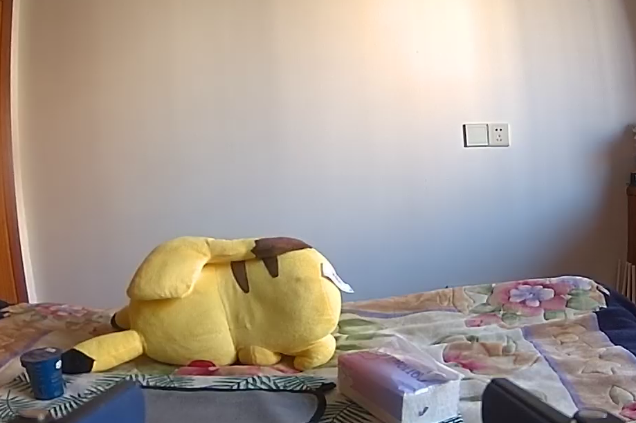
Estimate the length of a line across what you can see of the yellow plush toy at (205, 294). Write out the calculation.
Actual span ≈ 21.3 cm
Edges: (205, 238), (207, 360)
Span in the image = √((207 - 205)² + (360 - 238)²) = 122 px
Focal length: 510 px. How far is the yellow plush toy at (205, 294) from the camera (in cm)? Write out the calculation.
Distance from the camera = focal length · actual span / span in the image = 510 · 21.3 / 122 = 89.0 cm
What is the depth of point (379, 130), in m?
1.78
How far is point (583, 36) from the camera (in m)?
1.62
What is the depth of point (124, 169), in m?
1.89
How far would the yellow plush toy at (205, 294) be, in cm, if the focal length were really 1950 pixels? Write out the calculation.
Distance from the camera = focal length · actual span / span in the image = 1950 · 21.3 / 122 = 340.5 cm
